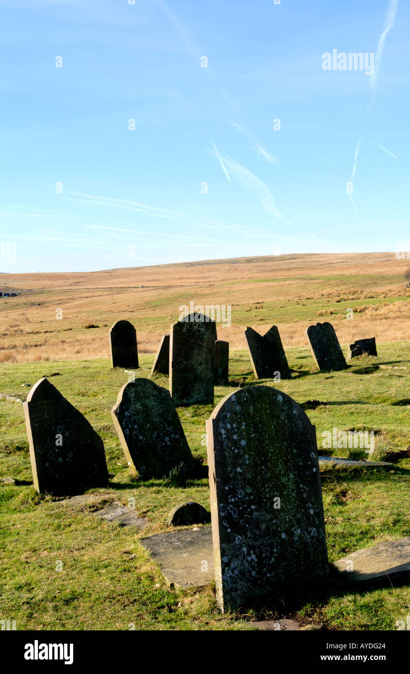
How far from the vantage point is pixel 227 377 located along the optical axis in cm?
1916

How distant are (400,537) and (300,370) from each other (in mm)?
13935

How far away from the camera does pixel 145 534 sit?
6844 millimetres

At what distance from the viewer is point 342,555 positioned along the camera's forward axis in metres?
5.96

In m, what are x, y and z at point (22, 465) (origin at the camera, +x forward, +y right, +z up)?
(10.28, -3.52, -2.47)

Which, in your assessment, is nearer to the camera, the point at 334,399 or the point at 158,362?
the point at 334,399

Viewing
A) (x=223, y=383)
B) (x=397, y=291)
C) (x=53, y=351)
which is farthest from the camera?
(x=397, y=291)

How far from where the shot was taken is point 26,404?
8.74 metres

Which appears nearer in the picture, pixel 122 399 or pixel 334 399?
pixel 122 399

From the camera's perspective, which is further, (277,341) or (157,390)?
(277,341)

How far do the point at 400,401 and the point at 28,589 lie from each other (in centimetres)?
1084

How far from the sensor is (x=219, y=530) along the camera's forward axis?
500 centimetres

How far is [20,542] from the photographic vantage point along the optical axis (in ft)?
22.8

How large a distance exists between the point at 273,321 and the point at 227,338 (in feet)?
29.9

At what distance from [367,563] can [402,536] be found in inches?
39.0

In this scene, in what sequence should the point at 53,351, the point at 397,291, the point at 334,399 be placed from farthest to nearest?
the point at 397,291, the point at 53,351, the point at 334,399

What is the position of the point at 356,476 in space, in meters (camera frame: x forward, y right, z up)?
(8.41, 2.39, -2.19)

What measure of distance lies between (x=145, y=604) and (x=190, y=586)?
0.48 meters

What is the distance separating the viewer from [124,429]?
9.46 m

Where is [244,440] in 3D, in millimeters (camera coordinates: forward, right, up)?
(5215, 381, -1010)

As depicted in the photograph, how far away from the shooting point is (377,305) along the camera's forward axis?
46.3 m

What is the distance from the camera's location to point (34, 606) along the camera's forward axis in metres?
5.31

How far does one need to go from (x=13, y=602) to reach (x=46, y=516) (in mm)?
2502
